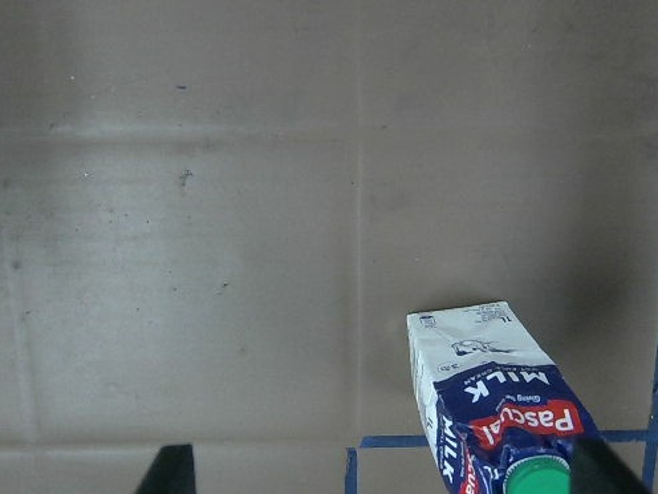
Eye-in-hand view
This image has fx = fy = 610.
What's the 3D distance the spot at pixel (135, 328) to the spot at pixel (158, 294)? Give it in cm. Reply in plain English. That's roughly 3.2 cm.
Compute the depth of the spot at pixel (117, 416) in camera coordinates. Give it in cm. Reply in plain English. Roughly 47.1 cm.
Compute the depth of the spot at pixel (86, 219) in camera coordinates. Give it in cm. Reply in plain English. Somewhere near 43.4 cm.
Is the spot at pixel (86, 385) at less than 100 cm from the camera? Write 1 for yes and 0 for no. 1
